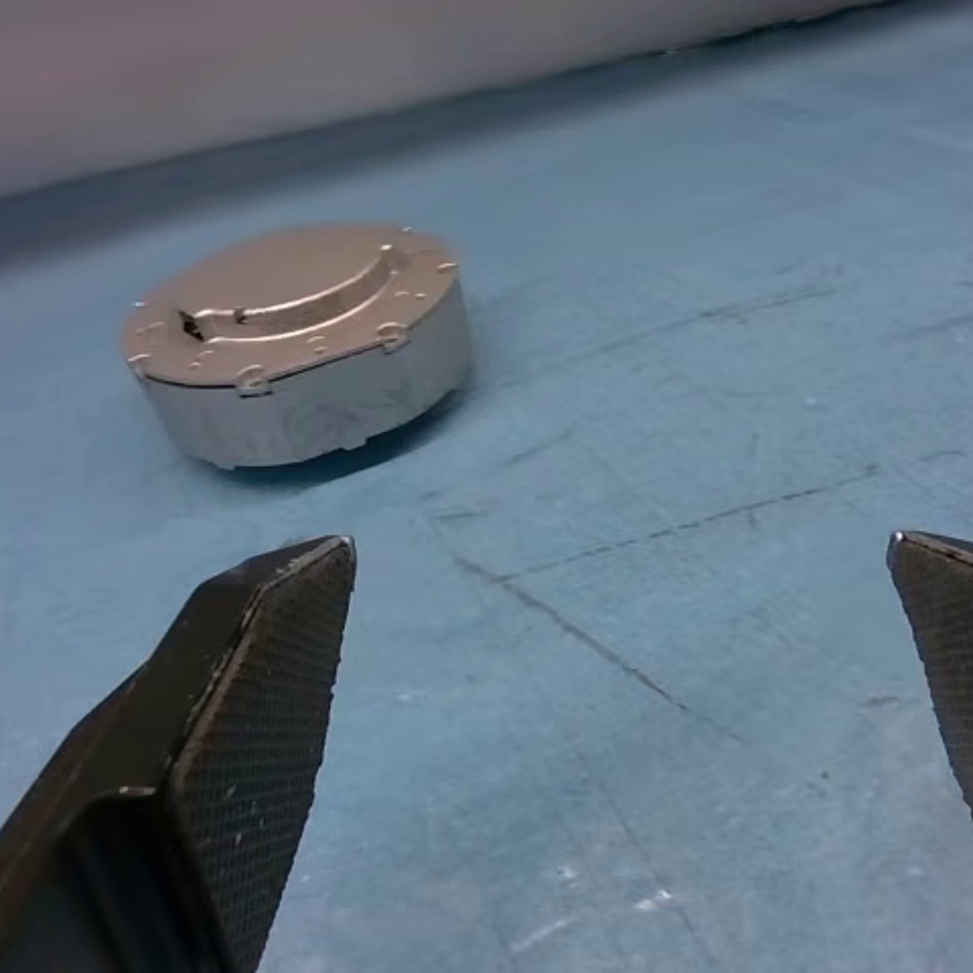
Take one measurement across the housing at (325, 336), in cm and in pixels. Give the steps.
Actual size: about 8.8 cm
Opposite edges: (140, 383), (465, 302)
Apparent size = sqrt((465 - 140)^2 + (383 - 302)^2) = 335 px
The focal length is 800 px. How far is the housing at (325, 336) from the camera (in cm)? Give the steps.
Depth = focal length * actual size / apparent size = 800 * 8.8 / 335 = 21.0 cm
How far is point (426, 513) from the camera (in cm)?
20.2
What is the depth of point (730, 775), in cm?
13.7
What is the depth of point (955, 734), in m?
0.092
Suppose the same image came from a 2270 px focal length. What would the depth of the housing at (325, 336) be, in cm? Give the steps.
Depth = focal length * actual size / apparent size = 2270 * 8.8 / 335 = 59.6 cm
